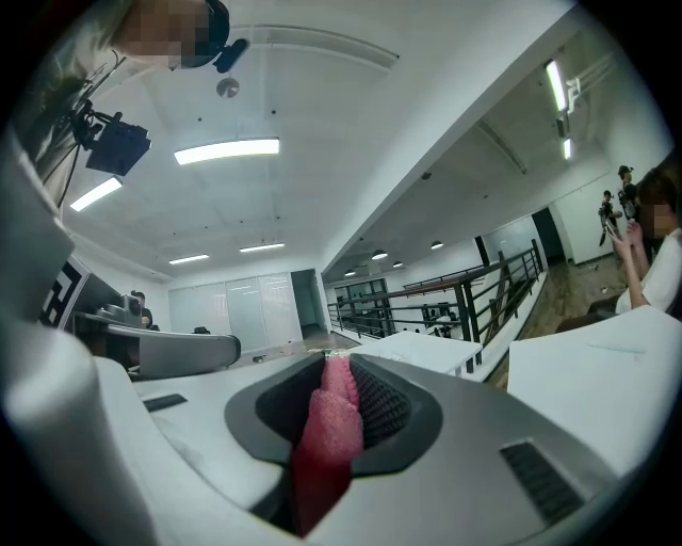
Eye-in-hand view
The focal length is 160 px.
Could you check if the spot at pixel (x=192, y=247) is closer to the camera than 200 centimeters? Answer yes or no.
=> no
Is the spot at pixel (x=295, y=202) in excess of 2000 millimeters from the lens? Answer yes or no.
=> yes
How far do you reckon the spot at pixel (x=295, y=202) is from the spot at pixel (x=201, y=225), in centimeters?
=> 265.7 centimeters
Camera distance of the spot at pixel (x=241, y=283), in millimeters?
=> 4692 millimeters
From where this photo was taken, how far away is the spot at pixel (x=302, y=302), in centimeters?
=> 579.5 centimeters
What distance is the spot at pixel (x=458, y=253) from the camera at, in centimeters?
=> 534.8 centimeters
